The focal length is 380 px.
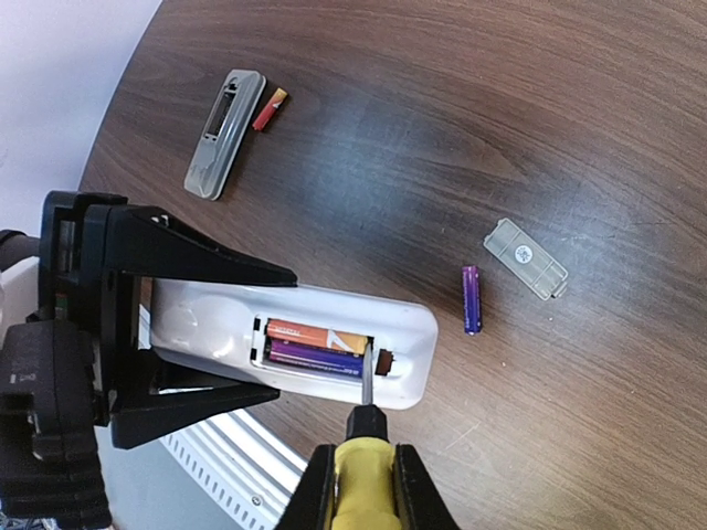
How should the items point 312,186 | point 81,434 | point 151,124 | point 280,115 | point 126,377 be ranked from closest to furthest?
1. point 81,434
2. point 126,377
3. point 312,186
4. point 280,115
5. point 151,124

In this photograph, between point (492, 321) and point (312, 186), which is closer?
point (492, 321)

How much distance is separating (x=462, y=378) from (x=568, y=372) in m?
0.07

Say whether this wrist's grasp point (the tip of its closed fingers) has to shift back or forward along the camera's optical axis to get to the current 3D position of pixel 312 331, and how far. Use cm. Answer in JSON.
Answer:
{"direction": "forward", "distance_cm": 6.2}

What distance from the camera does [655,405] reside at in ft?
0.58

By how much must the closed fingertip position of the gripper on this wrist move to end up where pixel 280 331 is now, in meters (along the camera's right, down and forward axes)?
(-0.035, -0.026, 0.061)

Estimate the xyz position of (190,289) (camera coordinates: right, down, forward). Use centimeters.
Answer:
(-7.3, 1.2, 15.1)

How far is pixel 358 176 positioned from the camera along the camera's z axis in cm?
28.1

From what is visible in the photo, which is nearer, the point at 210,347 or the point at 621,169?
the point at 210,347

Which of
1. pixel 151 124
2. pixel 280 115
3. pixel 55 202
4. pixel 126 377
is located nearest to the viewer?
pixel 55 202

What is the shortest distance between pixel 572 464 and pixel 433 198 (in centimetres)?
21.0

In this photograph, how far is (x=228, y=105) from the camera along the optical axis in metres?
0.32

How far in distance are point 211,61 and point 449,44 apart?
0.921ft

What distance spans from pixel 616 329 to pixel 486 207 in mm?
119

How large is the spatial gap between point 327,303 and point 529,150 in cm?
17.4

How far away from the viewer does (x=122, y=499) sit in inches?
16.16

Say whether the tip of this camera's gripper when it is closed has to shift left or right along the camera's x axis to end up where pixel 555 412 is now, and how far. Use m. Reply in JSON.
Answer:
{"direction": "right", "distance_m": 0.126}

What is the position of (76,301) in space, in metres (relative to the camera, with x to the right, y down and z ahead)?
(-0.099, 0.014, 0.106)

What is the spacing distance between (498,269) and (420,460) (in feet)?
0.58

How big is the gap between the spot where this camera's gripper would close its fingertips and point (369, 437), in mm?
7

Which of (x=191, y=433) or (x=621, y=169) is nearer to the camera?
(x=621, y=169)

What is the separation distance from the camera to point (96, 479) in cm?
5.0

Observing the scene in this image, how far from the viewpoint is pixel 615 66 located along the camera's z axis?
0.657 ft

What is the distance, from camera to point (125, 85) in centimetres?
47.4

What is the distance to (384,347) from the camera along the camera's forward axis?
156 mm

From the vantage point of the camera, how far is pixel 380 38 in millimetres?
282

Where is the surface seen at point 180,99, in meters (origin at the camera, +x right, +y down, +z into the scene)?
(-0.218, -0.199, 0.394)
